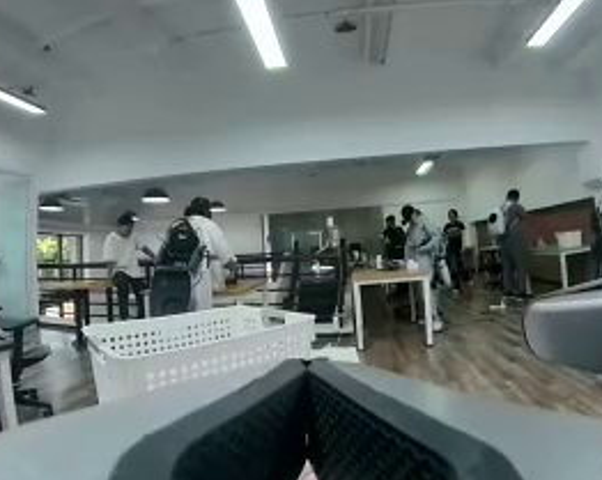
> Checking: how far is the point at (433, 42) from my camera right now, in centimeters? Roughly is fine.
Roughly 379 centimeters.
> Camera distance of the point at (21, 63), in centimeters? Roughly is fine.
Roughly 344 centimeters.
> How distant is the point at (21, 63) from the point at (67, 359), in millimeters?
Roughly 3772 millimeters.
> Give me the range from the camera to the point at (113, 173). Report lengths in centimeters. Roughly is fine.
Roughly 465 centimeters.
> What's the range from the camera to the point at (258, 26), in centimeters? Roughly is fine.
Roughly 241 centimeters.
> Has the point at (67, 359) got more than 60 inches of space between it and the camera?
Yep.
